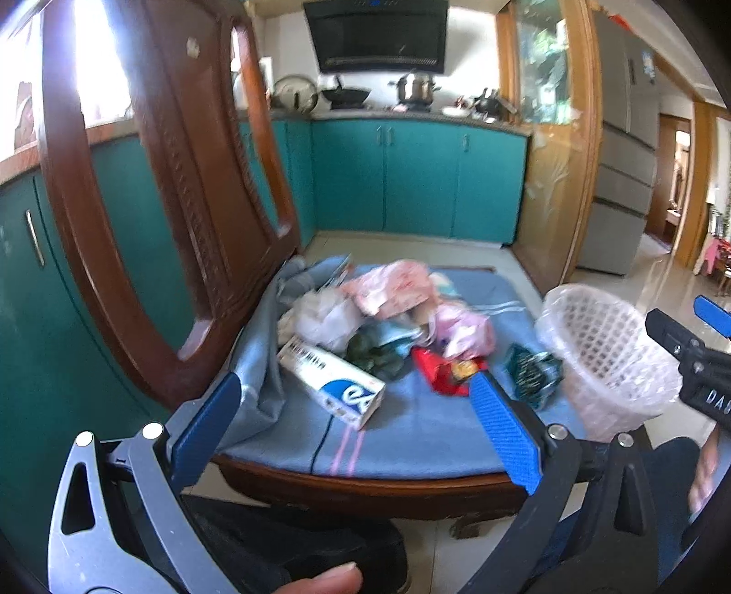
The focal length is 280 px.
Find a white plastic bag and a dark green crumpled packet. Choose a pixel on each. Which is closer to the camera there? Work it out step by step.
White plastic bag: pixel (322, 315), depth ≈ 30.7 cm
Dark green crumpled packet: pixel (532, 373), depth ≈ 24.8 cm
Comparison: 24.8 < 30.7
Answer: dark green crumpled packet
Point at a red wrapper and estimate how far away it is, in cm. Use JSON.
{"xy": [441, 373], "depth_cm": 27.8}
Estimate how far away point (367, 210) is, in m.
1.643
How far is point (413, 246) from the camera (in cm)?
162.9
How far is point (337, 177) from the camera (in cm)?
155.1
